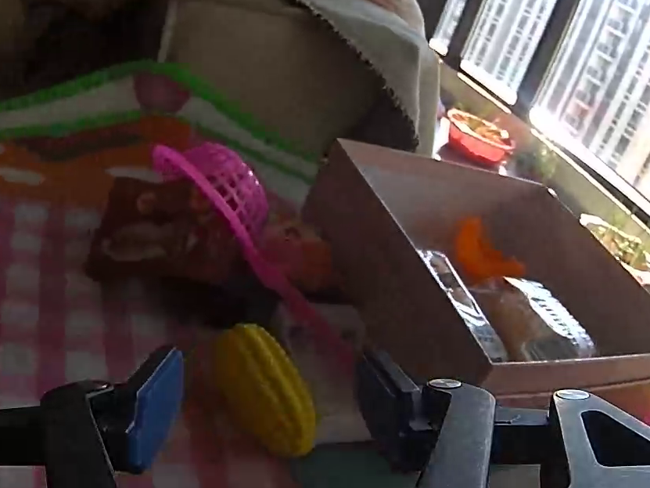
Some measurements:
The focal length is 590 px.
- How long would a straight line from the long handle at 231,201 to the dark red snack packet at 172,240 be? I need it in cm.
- The segment joining the long handle at 231,201 and the dark red snack packet at 172,240 has a length of 3.5 centimeters.
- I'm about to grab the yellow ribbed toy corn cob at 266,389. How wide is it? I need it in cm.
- Measured across, the yellow ribbed toy corn cob at 266,389 comes to 3.4 centimeters.
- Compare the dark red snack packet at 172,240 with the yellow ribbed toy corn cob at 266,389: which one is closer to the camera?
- Looking at the dark red snack packet at 172,240 and the yellow ribbed toy corn cob at 266,389, what sits nearer the lens is the yellow ribbed toy corn cob.
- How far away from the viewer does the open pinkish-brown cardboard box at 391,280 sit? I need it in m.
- Seen from the camera, the open pinkish-brown cardboard box at 391,280 lies at a depth of 0.286 meters.
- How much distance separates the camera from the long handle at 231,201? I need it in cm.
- The distance between the lens and the long handle at 231,201 is 29.1 centimeters.
